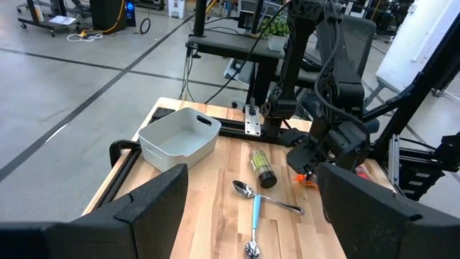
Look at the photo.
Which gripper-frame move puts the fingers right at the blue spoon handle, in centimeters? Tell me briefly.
Move the gripper 4.4 centimeters to the right, 28.8 centimeters down and 34.2 centimeters forward.
